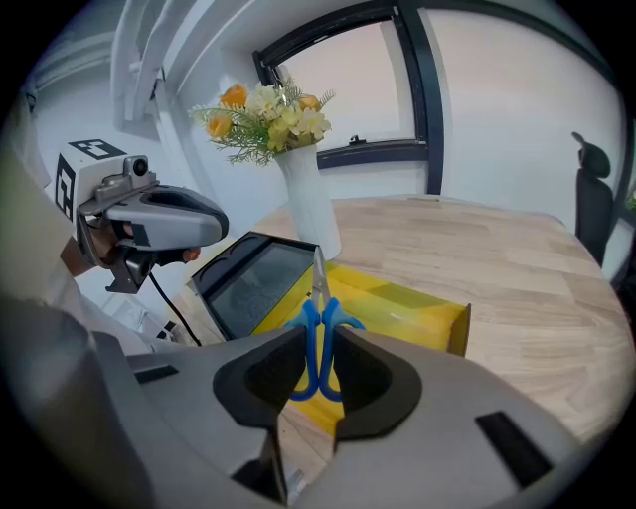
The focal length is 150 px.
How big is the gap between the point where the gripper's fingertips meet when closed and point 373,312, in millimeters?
156

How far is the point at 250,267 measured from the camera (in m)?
0.299

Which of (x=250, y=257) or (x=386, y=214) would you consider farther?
(x=386, y=214)

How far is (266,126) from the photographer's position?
16.4 cm

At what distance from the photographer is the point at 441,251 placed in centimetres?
28.4

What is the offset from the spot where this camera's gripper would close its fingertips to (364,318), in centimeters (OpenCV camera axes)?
(7.7, 5.0, 11.3)

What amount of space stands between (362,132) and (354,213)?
0.765m

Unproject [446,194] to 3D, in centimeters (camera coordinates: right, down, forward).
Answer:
(74.4, -34.3, 68.9)

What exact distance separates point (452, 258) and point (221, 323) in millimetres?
454

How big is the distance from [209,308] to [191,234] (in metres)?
0.180

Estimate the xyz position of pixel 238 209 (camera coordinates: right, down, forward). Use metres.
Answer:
(-0.732, -0.397, 1.239)

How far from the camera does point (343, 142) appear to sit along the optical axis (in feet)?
3.061

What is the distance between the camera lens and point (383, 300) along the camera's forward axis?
0.768ft

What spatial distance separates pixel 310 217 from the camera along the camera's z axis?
285mm

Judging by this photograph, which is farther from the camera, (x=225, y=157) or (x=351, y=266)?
(x=225, y=157)

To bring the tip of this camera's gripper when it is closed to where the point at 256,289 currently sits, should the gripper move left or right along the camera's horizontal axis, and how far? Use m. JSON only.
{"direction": "left", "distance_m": 0.103}

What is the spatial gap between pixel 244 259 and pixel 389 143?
951 mm

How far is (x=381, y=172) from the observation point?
0.850m

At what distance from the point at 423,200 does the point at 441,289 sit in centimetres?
41.9

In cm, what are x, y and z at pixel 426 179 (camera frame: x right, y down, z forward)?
(64.4, -44.2, 73.5)

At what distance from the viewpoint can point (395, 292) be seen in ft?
0.693

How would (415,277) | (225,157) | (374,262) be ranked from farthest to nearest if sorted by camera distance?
(225,157)
(374,262)
(415,277)

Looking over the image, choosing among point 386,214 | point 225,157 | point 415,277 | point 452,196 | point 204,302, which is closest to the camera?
point 204,302

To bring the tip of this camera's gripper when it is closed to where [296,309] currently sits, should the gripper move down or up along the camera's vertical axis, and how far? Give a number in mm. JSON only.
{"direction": "down", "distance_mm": 49}

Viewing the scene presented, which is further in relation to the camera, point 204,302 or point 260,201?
point 260,201

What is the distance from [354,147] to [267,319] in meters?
1.017

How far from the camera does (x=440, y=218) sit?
377 millimetres
